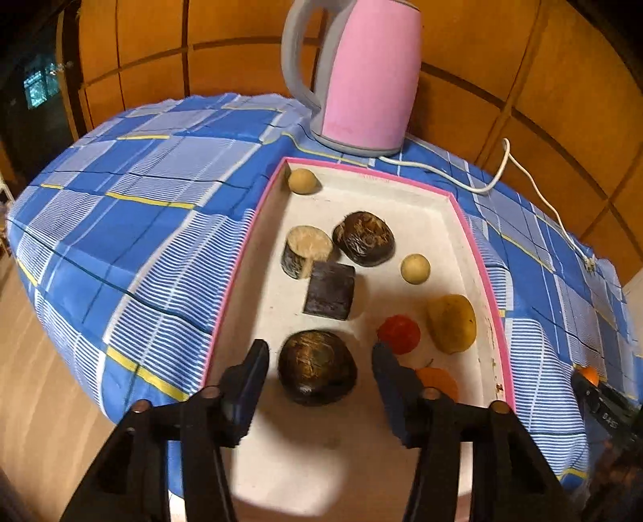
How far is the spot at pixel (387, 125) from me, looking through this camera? 274mm
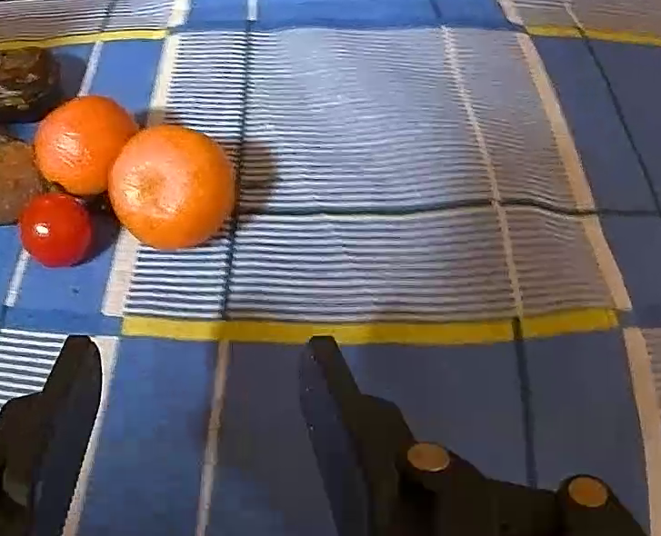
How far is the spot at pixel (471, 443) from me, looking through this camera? 156mm
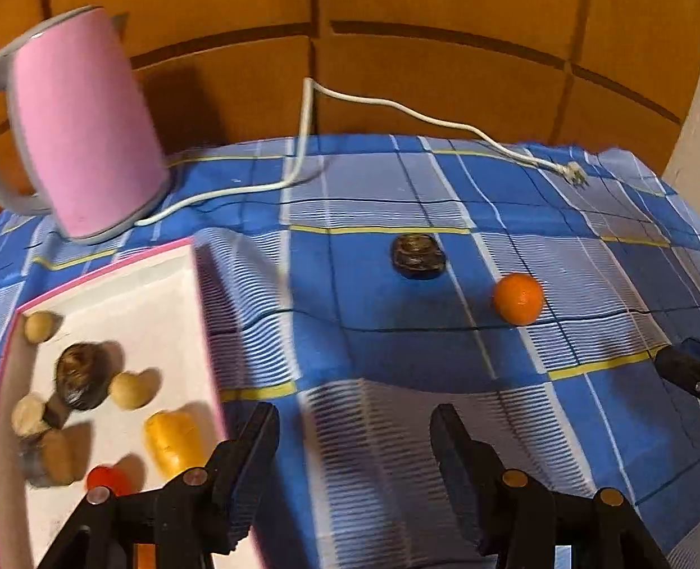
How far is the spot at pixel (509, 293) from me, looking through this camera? 224mm
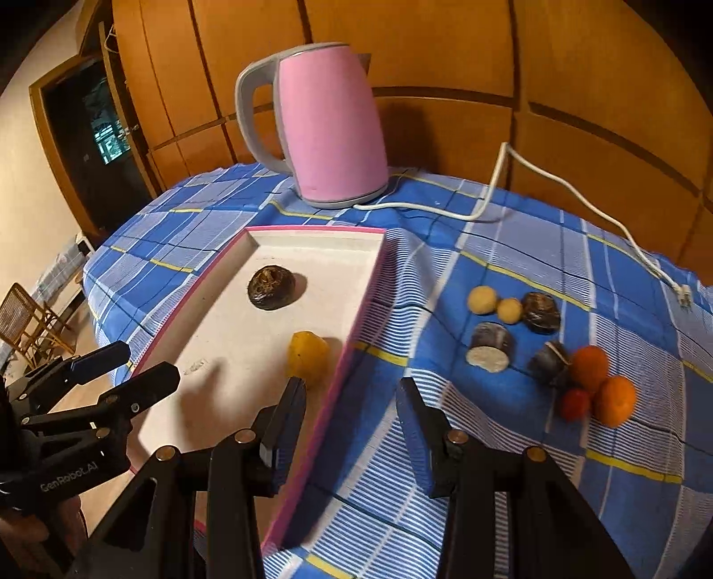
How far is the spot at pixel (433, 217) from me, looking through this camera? 328mm
